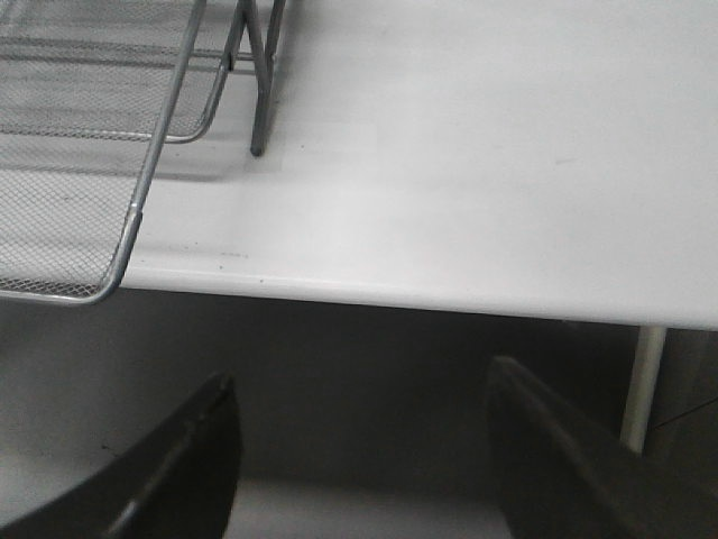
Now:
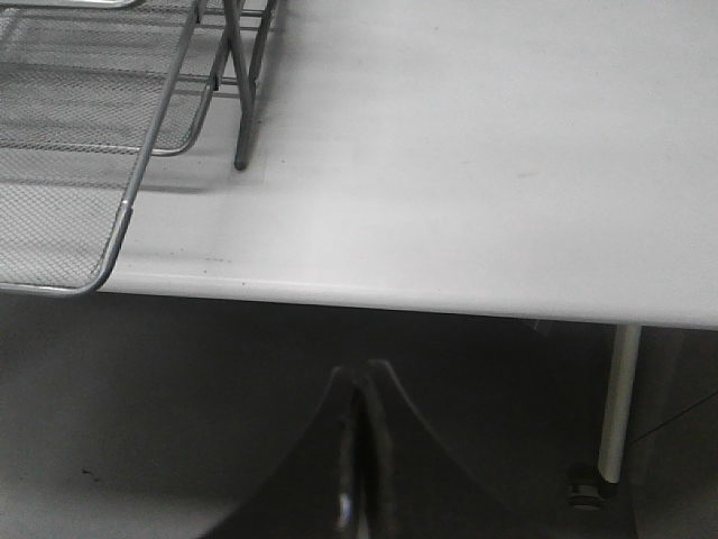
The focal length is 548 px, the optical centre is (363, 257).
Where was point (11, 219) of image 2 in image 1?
[18, 209]
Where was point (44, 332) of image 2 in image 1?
[60, 308]
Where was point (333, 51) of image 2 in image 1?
[356, 21]
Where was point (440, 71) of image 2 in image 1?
[472, 44]
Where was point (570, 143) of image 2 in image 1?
[615, 125]
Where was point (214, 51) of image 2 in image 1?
[229, 23]
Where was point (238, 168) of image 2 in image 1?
[255, 154]
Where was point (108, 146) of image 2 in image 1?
[117, 133]
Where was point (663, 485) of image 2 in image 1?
[689, 471]
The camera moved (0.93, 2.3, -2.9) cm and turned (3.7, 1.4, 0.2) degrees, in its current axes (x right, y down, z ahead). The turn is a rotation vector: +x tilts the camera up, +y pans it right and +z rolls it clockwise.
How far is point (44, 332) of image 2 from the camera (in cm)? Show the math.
In image 1: (60, 308)
Lens distortion: small
Without the rotation = (60, 308) rotated by (-3.7, -1.4, -0.2) degrees = (40, 346)
Shift in y = 346 − 332 = 14 px
Pixels from centre = 346 − 257 = 89 px
Depth = (focal length × move down − pixels from centre × move ahead) / shift = (548 × 2.3 − 89 × (-2.9)) / 14 = (1260.4 − (-258.1)) / 14 = 1518.5 / 14 = 108.5 cm
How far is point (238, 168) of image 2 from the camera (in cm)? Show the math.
In image 1: (255, 154)
Lens distortion: small
Without the rotation = (255, 154) rotated by (-3.7, -1.4, -0.2) degrees = (242, 190)
Shift in y = 190 − 168 = 22 px
Pixels from centre = 190 − 257 = -67 px
Depth = (focal length × move down − pixels from centre × move ahead) / shift = (548 × 2.3 − (-67) × (-2.9)) / 22 = (1260.4 − 194.3) / 22 = 1066.1 / 22 = 48.5 cm
